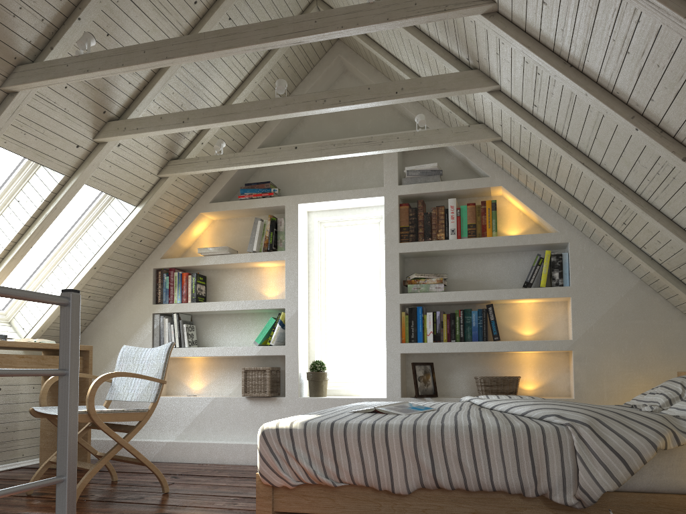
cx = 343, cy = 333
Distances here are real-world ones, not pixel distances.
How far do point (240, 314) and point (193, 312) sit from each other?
0.33m

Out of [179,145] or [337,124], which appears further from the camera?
[337,124]

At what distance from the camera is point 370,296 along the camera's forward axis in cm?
424

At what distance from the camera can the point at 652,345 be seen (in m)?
3.39

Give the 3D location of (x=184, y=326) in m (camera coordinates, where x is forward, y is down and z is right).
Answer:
(4.25, -0.05, -1.14)

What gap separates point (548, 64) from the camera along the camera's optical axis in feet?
6.59

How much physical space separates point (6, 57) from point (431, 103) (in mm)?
2293

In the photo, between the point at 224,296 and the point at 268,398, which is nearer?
the point at 268,398

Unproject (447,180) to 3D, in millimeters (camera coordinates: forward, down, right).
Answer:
(3976, -1035, 703)

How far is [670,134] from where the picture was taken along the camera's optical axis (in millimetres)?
1882

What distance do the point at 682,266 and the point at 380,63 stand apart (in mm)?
2193

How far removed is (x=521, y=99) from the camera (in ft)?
8.35

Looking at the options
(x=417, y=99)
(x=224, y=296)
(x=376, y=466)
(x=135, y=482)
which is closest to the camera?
(x=376, y=466)

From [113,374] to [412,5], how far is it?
2075mm

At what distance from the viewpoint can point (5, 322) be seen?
4.00 metres

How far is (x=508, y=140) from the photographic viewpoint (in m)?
3.13

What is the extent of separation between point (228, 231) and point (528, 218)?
2.14 meters

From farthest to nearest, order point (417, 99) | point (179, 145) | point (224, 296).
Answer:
point (224, 296)
point (179, 145)
point (417, 99)

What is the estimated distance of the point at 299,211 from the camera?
4.07 metres

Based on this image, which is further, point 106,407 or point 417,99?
point 106,407

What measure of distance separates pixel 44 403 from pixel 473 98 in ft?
8.98

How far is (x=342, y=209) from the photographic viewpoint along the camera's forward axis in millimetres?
4166

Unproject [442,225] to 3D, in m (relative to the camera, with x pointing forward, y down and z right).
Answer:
(3.80, -0.70, 0.64)
